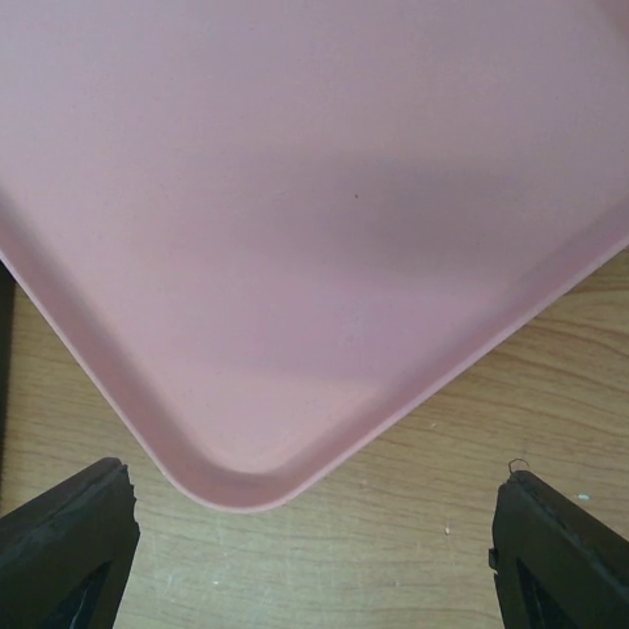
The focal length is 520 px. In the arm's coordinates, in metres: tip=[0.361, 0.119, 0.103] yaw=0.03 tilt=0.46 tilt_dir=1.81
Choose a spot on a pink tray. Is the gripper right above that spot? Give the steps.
Pink tray: pixel (278, 212)
Spot straight below the gripper: (344, 407)
Gap right in the image ~ -0.025 m
Gap up in the image ~ 0.070 m
Image right, in the arm's axes = (cos(yaw), sin(yaw)) = (cos(0.03), sin(0.03)) = (1.000, 0.030)
Image up, in the arm's axes = (-sin(yaw), cos(yaw)) = (-0.030, 1.000)
Move = gap right * image right + gap up * image up = -0.025 * (1.000, 0.030) + 0.070 * (-0.030, 1.000) = (-0.027, 0.069) m
Goal = tip + move = (0.361, 0.119) + (-0.027, 0.069) = (0.334, 0.188) m
Length of the move = sqrt((-0.027)**2 + 0.069**2) = 0.074 m
Lined up (within 0.02 m)? 0.074 >= 0.02, so no
